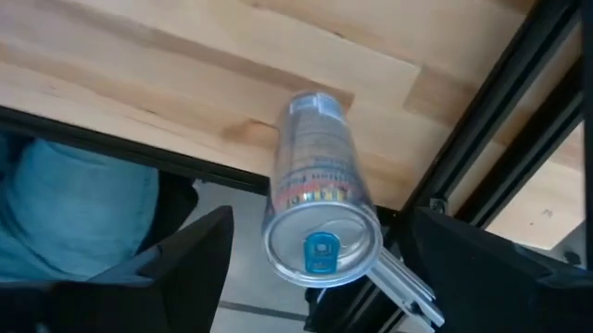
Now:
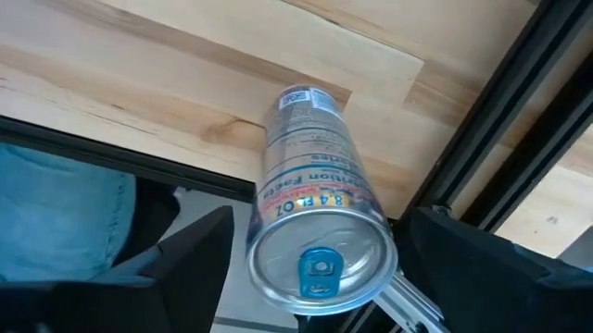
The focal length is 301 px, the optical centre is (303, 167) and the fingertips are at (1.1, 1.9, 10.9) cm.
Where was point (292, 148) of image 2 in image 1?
[299, 150]
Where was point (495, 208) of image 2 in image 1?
[489, 202]
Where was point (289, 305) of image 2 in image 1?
[297, 279]
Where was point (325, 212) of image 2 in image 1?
[324, 205]
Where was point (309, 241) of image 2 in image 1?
[312, 227]
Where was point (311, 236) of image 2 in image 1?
[314, 223]
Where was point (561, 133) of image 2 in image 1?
[550, 133]
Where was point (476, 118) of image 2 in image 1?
[469, 120]
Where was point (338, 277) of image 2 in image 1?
[336, 256]
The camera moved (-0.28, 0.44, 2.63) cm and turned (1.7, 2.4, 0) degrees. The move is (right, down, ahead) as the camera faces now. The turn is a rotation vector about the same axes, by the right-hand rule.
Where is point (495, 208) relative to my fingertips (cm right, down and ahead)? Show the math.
In image 1: (489, 202)
Lens distortion: small
With the camera's turn undone = (489, 202) rotated by (-1.7, -2.4, 0) degrees = (473, 210)
Parallax in x = 473 - 495 = -22 px
Pixels from centre = 473 - 303 = 170 px
Depth = (focal length · move right - pixels from centre · move ahead) / parallax = (301 · (-0.28) - 170 · 2.63) / (-22) = (-84.28 - 447.1) / (-22) = -531.38 / (-22) = 24.2 cm
Right of the camera ≈ 15.6 cm
Down from the camera ≈ 3.4 cm
Offset = (right, down, depth) - fingertips = (15.6, 3.4, 24.2) - (1.1, 1.9, 10.9) = (14.5, 1.5, 13.3) cm
Would closing now pinch that exact spot? no
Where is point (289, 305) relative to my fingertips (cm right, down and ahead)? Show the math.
In image 1: (297, 279)
Lens distortion: small
With the camera's turn undone = (297, 279) rotated by (-1.7, -2.4, 0) degrees = (284, 289)
Parallax in y = 289 - 305 = -16 px
Pixels from centre = 289 - 167 = 122 px
Depth = (focal length · move down - pixels from centre · move ahead) / parallax = (301 · 0.44 - 122 · 2.63) / (-16) = (132.44 - 320.86) / (-16) = -188.42 / (-16) = 11.8 cm
Right of the camera = (x - centre x) · depth / focal length = (289 - 303) · 11.8 / 301 = -0.5 cm
Down from the camera = (y - centre y) · depth / focal length = (305 - 167) · 11.8 / 301 = 5.4 cm
Offset = (right, down, depth) - fingertips = (-0.5, 5.4, 11.8) - (1.1, 1.9, 10.9) = (-1.6, 3.5, 0.9) cm
Would closing now pinch that exact spot? no
